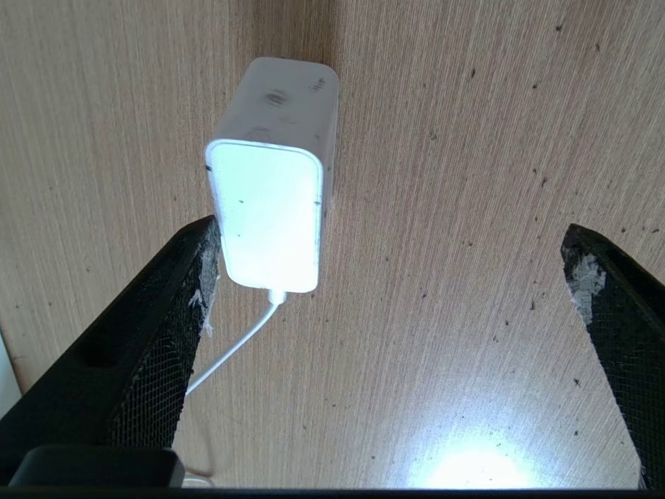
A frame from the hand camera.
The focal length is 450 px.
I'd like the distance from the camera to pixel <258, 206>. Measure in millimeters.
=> 122
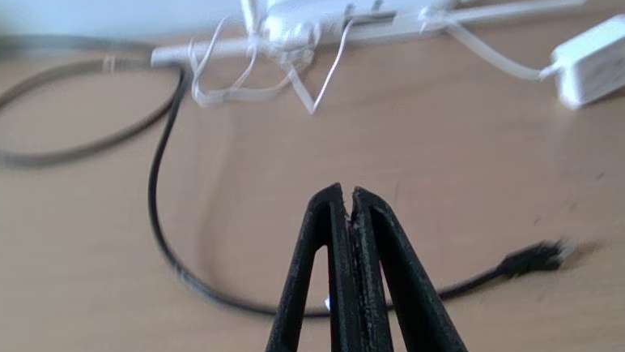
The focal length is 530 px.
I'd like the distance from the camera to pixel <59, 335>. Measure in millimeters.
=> 287
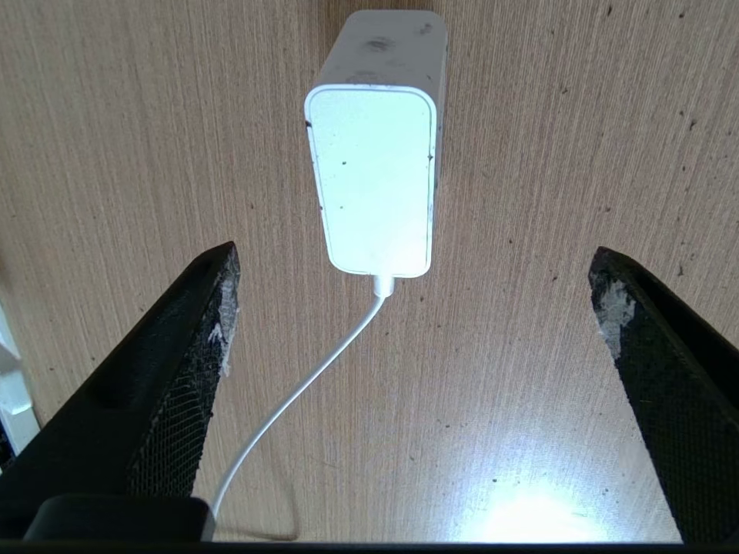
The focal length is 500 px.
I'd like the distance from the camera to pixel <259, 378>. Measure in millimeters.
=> 228
